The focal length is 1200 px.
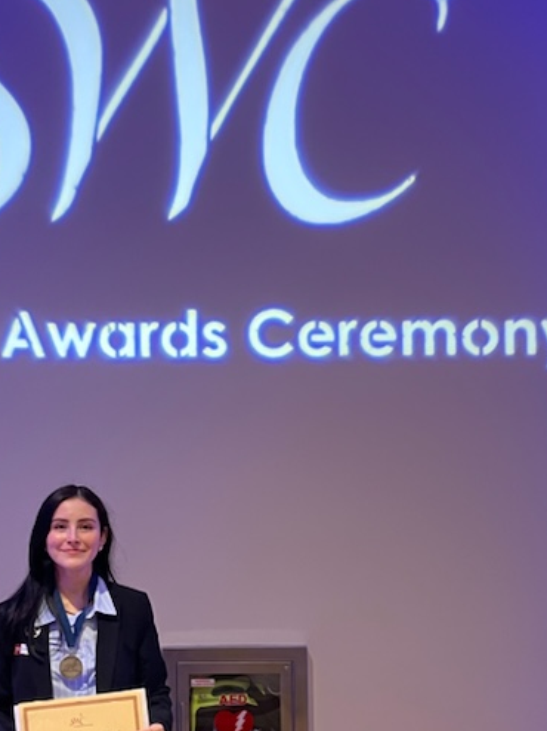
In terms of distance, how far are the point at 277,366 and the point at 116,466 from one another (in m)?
0.65

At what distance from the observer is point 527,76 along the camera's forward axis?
4.32m

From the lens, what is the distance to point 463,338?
418 cm

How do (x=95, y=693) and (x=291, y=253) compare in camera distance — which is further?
(x=291, y=253)

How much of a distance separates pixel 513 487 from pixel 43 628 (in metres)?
1.80

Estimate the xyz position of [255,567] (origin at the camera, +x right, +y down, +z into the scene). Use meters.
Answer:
(-0.06, 0.68, 4.02)

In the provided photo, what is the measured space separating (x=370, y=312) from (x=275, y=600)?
3.37 feet

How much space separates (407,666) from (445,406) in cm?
90

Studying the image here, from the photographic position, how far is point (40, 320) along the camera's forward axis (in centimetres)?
404

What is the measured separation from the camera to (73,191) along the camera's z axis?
411 cm

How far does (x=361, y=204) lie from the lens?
165 inches

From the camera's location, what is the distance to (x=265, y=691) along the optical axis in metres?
3.96

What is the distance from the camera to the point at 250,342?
4.10 metres

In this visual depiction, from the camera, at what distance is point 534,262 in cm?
424

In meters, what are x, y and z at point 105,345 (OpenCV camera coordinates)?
(-0.57, -0.07, 4.06)

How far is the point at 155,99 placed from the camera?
4.18 m

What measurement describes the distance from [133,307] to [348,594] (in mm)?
1217

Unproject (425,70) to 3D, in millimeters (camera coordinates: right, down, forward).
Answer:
(509, -996, 4283)

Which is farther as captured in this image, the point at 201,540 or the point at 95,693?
the point at 201,540

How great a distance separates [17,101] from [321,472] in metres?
1.63

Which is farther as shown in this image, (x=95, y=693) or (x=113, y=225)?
(x=113, y=225)
